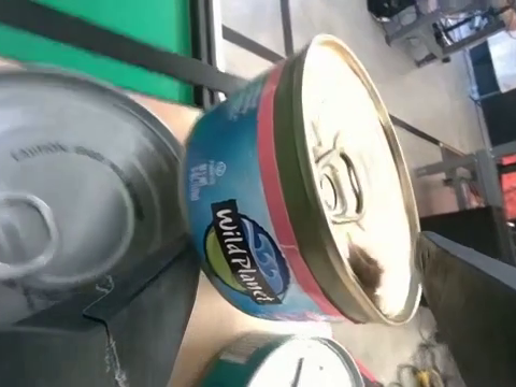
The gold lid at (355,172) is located 3.1 cm from the end effector's fingertips.
